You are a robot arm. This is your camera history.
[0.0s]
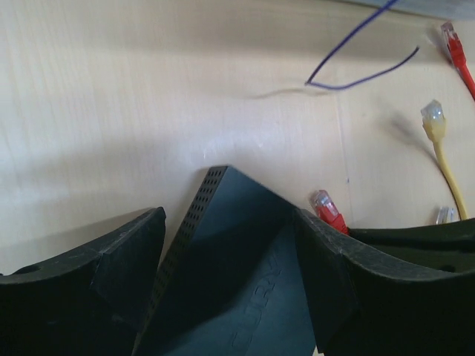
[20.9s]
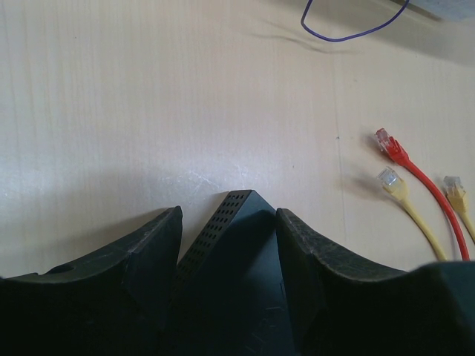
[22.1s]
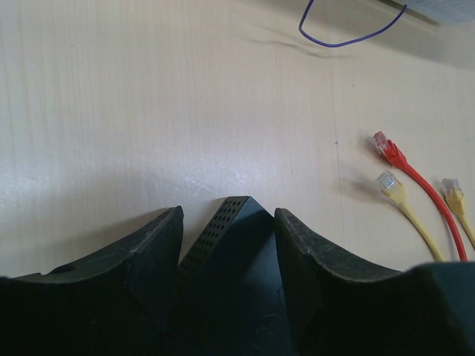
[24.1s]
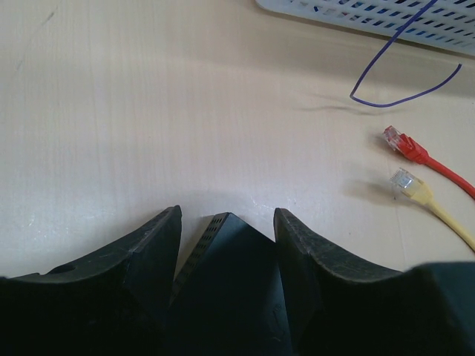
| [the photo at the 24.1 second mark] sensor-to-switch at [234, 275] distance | 138mm |
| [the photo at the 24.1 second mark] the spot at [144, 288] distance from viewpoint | 94mm |
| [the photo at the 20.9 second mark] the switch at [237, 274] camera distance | 139mm |
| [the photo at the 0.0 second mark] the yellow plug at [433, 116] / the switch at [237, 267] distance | 228mm |
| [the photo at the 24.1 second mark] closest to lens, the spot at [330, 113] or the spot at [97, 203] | The spot at [97, 203] |
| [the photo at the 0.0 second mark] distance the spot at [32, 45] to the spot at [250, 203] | 123mm |
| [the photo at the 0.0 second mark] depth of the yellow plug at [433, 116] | 253mm |
